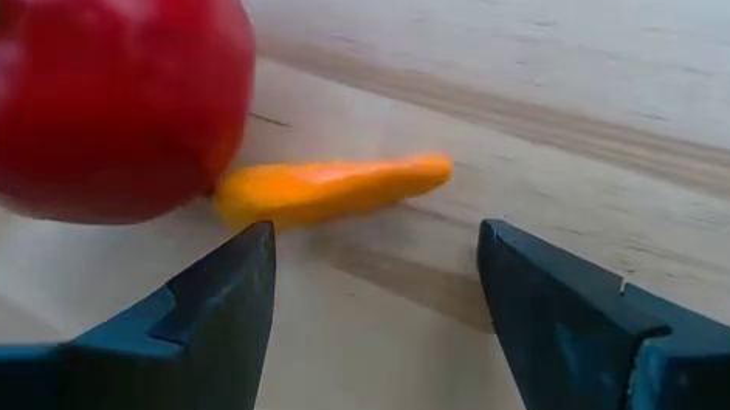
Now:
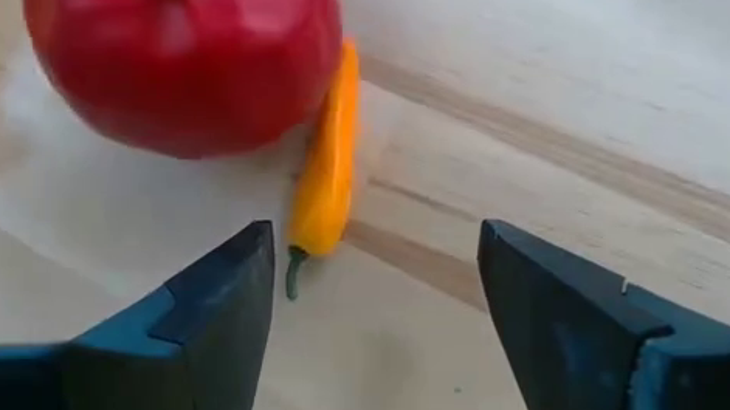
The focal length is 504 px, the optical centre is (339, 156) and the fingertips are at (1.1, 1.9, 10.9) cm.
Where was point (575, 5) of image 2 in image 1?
out of view
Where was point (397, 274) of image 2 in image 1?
[398, 302]
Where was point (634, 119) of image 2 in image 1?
[673, 90]
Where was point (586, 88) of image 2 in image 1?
[606, 61]
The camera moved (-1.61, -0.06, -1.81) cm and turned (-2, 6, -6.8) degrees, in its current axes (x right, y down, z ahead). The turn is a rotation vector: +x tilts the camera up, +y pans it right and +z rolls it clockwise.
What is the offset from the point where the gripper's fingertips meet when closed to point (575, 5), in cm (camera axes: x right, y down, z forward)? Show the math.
Match in image 1: out of view, so can't triangulate
Depth by eye ≈ 14.2 cm
Right of the camera = (x - centre x) · depth / focal length = (575 - 339) · 14.2 / 504 = 6.6 cm
Down from the camera = (y - centre y) · depth / focal length = (5 - 156) · 14.2 / 504 = -4.3 cm
From the fingertips = (right, down, depth) - fingertips = (6.6, -4.3, 14.2) - (1.1, 1.9, 10.9) = (5.5, -6.2, 3.3) cm
If I closed now, would that point be between the fingertips? no
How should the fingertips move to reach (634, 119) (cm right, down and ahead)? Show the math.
Match in image 1: (673, 90)
Lens distortion: small
With the camera's turn undone = (673, 90) rotated by (2, -6, 6.8) degrees = (609, 111)
Shift in x = 609 - 634 = -25 px
Pixels from centre = 609 - 339 = 270 px
Depth = (focal length · move right - pixels from centre · move ahead) / shift = (504 · (-1.61) - 270 · (-1.81)) / (-25) = (-811.44 - (-488.7)) / (-25) = -322.74 / (-25) = 12.9 cm
Right of the camera = (x - centre x) · depth / focal length = (634 - 339) · 12.9 / 504 = 7.6 cm
Down from the camera = (y - centre y) · depth / focal length = (119 - 156) · 12.9 / 504 = -0.9 cm
From the fingertips = (right, down, depth) - fingertips = (7.6, -0.9, 12.9) - (1.1, 1.9, 10.9) = (6.5, -2.8, 2.0) cm
If I closed now, would that point be between the fingertips? no
